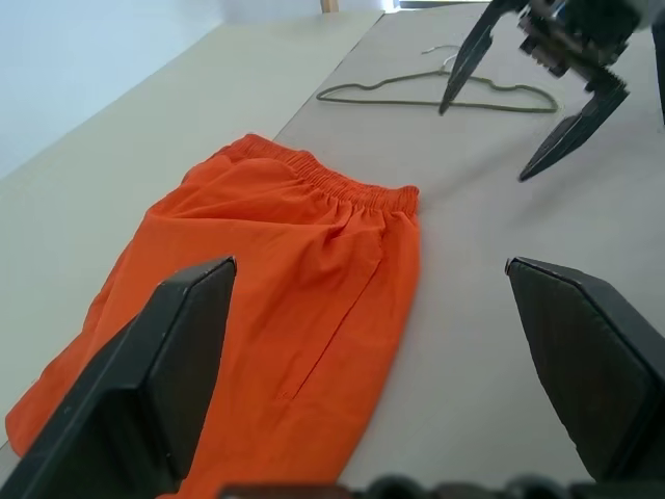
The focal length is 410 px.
which farther the spot at pixel <444, 187> vs the spot at pixel <406, 326>:
the spot at pixel <444, 187>
the spot at pixel <382, 80> depth (from camera):
0.575 metres
lens-to-spot at pixel <326, 202> distance:
0.376 metres
distance the spot at pixel <444, 187> to the spot at pixel <326, 202>:
0.113 metres
